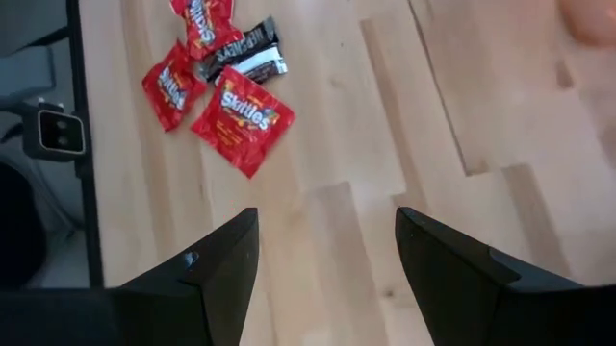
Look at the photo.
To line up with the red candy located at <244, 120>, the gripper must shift left.
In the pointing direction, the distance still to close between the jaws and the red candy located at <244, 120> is 0.19 metres.
